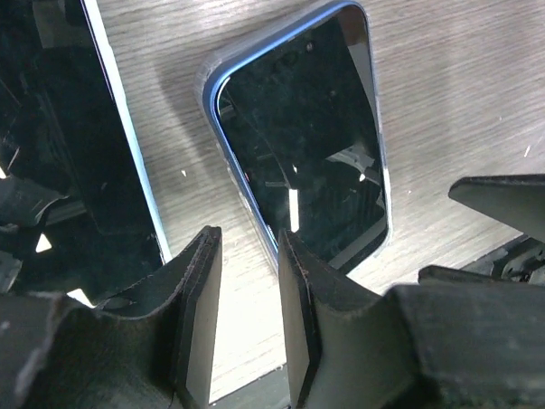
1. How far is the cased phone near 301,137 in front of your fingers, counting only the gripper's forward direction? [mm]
27 millimeters.
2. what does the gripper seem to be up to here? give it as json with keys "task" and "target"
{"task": "reaching toward an item on the table, maybe to pick it up", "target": "phone"}
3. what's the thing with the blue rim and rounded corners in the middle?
a phone in a clear case
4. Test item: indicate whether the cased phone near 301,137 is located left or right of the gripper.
Right.
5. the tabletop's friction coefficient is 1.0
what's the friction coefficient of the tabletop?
the tabletop's friction coefficient is 1.0.
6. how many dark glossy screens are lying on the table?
there are two dark glossy screens.
